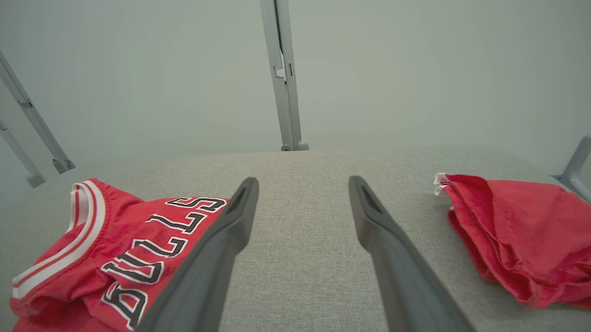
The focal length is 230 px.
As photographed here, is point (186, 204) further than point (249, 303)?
Yes

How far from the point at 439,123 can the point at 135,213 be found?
80.9cm

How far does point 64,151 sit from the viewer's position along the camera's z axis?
3.107 ft

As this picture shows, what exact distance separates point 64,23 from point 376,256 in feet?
3.546

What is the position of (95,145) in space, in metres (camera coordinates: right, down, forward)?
(-0.811, -0.079, 0.912)

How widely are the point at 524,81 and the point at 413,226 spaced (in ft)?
2.270

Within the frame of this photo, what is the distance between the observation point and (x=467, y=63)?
2.026ft

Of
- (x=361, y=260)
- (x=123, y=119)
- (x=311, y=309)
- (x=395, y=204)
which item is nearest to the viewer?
(x=311, y=309)

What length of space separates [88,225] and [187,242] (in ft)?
0.376

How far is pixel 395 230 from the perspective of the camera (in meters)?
0.077

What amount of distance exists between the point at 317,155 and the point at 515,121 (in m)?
0.683

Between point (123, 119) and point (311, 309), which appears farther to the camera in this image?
point (123, 119)

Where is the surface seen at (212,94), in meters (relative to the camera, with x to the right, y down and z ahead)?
(-0.269, -0.231, 0.749)

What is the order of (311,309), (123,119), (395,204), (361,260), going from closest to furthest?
(311,309)
(361,260)
(395,204)
(123,119)

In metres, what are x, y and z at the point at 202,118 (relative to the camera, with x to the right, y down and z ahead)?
(-0.318, -0.161, 0.797)

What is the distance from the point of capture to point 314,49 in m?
0.655

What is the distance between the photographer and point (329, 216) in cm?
30.0

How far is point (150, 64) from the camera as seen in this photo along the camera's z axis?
28.44 inches

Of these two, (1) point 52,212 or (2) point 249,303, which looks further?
(1) point 52,212

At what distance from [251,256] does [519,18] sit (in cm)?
83.9

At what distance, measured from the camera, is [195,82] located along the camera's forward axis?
2.411 ft

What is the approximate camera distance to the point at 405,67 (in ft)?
2.118

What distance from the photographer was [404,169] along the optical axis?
1.251 ft
